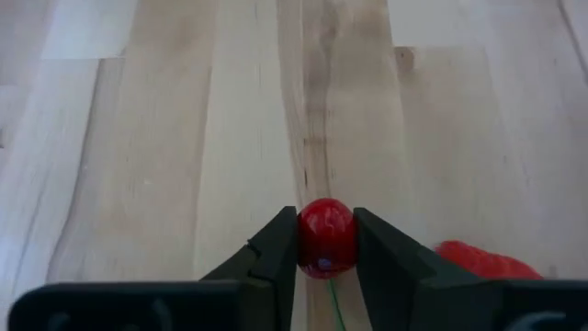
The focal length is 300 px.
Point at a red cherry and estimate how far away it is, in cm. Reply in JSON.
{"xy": [327, 226], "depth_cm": 9.4}
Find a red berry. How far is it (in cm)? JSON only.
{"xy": [491, 266], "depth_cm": 9.4}
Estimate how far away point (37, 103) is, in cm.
13.9
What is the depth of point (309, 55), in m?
0.14
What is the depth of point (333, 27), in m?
0.15
